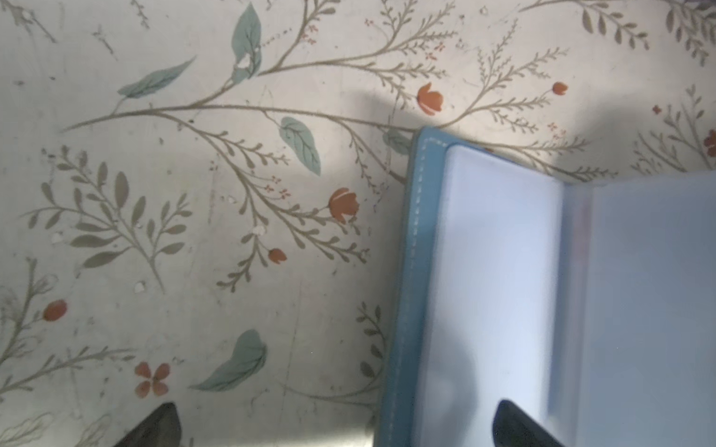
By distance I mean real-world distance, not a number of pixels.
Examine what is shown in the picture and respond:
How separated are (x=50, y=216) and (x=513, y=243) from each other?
0.157 m

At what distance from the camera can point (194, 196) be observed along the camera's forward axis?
4.35 inches

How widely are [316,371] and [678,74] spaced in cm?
20.0

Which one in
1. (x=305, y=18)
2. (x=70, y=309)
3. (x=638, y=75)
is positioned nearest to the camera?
(x=70, y=309)

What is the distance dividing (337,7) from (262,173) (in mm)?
69

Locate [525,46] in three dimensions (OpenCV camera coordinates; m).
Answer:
(0.070, -0.070, 0.143)

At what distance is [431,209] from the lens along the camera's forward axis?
9.8 centimetres

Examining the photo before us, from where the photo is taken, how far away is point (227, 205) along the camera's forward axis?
0.112 m

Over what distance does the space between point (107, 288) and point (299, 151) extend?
0.081 m

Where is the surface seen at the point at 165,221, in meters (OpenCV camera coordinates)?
(-0.069, 0.000, 0.108)

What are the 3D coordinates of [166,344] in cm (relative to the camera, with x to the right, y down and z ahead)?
(-6.7, 3.9, 10.4)

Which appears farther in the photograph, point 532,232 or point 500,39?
point 500,39

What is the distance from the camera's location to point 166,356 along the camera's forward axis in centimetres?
10.4

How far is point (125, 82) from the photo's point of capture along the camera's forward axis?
0.359 feet

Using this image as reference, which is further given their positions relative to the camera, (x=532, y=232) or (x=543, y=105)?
(x=543, y=105)

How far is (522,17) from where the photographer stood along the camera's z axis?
14.4cm

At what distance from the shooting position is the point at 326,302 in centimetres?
11.6

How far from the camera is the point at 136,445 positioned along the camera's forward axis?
6.9 cm

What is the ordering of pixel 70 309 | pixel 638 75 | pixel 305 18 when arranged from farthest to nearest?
pixel 638 75, pixel 305 18, pixel 70 309

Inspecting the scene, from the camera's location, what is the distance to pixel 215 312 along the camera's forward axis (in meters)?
0.108

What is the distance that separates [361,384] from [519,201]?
82mm

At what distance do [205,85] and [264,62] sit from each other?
0.023 m
